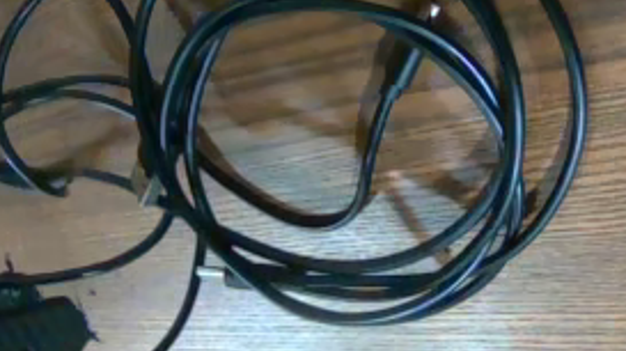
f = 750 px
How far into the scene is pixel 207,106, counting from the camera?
Looks like 24.6 centimeters.
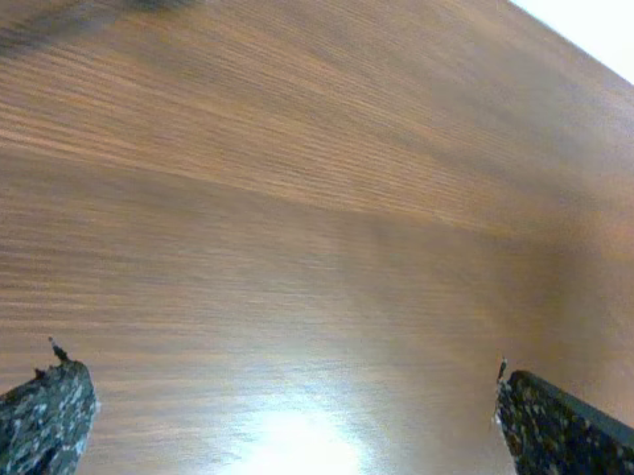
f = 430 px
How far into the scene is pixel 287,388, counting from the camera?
Looks like 19.7 centimeters.
